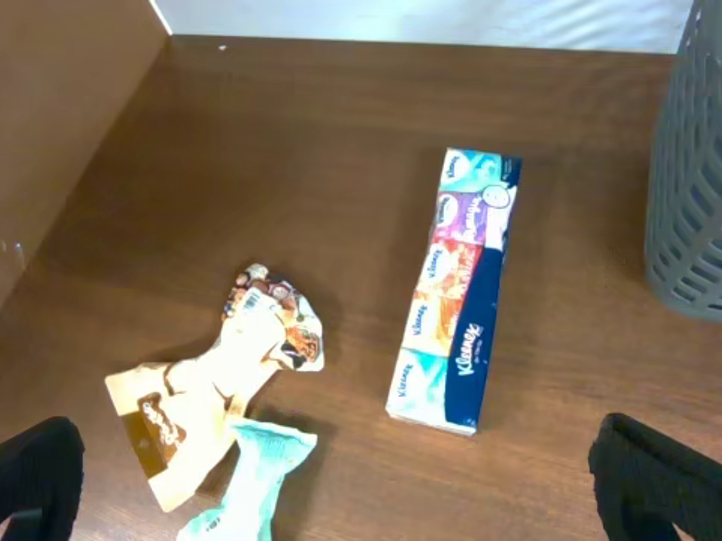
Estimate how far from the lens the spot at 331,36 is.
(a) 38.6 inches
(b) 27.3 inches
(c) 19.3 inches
b
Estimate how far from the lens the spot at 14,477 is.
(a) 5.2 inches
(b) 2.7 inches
b
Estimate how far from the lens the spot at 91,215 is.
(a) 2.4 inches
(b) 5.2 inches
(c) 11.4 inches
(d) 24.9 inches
d
